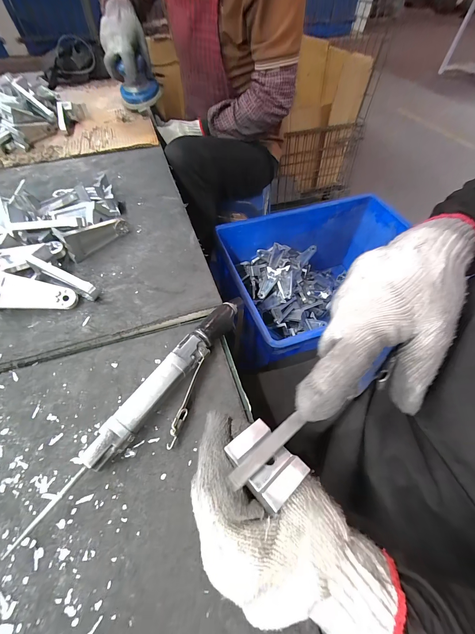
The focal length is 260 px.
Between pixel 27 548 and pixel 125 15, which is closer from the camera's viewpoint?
pixel 27 548

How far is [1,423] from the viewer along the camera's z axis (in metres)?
0.251

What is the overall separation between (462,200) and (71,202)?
0.544 meters

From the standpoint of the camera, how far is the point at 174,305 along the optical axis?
0.319 metres

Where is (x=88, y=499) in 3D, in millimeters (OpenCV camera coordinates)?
(-127, 156, 219)

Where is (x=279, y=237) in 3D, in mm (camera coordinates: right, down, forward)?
(132, -250, 808)

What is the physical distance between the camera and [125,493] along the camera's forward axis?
22.1 cm

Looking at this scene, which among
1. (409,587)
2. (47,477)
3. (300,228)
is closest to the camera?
(409,587)

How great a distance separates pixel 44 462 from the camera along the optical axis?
0.766ft

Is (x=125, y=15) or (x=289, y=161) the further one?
(x=289, y=161)

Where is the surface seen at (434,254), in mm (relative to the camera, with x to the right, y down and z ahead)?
(150, -48, 195)

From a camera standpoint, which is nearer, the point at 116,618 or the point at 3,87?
the point at 116,618

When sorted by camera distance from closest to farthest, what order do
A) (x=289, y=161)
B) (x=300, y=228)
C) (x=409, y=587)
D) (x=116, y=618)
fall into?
(x=409, y=587) → (x=116, y=618) → (x=300, y=228) → (x=289, y=161)

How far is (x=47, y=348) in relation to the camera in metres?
0.291

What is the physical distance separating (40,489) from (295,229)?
80.3 centimetres

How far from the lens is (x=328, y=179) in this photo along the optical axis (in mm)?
1621

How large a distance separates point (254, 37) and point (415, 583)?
926 millimetres

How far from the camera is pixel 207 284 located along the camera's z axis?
342 mm

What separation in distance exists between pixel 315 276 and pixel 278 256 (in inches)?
7.42

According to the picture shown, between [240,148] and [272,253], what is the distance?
29.2 cm

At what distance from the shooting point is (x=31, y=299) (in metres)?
0.307

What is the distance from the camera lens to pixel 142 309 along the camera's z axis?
319mm

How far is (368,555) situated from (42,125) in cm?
91.1
